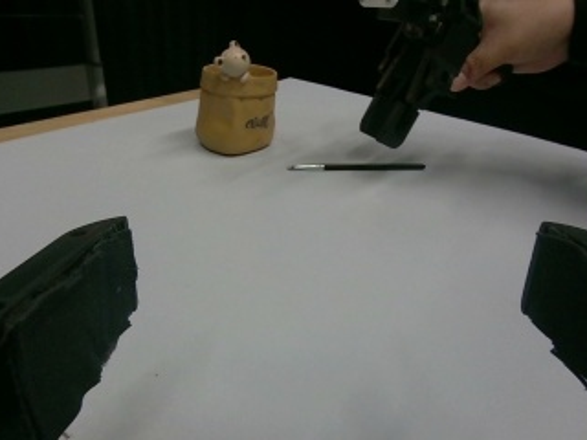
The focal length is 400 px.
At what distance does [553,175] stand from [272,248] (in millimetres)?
363

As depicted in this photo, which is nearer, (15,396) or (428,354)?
(15,396)

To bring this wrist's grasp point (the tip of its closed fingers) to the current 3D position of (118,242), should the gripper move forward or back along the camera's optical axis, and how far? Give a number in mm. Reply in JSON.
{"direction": "back", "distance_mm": 27}

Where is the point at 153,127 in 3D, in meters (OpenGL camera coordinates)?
(-0.162, 0.107, -0.457)

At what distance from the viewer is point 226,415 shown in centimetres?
17.0

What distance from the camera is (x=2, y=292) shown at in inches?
2.45

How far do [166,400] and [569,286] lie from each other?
0.16 m

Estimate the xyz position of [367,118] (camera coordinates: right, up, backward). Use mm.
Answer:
(72, 98, -385)

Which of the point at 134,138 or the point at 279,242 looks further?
the point at 134,138

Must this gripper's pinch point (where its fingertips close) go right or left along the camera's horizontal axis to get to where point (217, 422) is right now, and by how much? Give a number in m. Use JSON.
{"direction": "left", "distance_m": 0.041}

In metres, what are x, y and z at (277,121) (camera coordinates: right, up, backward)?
(-0.020, 0.127, -0.518)

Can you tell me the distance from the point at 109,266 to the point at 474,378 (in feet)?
0.62

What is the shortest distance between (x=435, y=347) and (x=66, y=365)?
19.2 centimetres

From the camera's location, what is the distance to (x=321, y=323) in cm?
22.2

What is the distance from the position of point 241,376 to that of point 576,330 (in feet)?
0.48

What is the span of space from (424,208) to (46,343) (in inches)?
13.00

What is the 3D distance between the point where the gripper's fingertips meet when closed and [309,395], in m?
0.10

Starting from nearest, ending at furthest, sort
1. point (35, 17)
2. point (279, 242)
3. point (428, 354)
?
point (428, 354)
point (279, 242)
point (35, 17)

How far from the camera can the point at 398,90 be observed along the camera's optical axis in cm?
36.5

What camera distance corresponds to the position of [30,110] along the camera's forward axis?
1.57 metres

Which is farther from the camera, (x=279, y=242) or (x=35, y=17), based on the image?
(x=35, y=17)

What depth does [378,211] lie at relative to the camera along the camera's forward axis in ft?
1.11

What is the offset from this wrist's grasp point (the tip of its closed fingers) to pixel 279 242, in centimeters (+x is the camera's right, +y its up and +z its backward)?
(-1.9, -0.9, -17.1)

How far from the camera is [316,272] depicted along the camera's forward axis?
26.0cm

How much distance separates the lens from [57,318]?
0.07 metres

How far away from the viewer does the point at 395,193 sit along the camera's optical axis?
1.223 ft

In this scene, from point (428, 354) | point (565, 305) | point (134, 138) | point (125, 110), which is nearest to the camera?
point (565, 305)
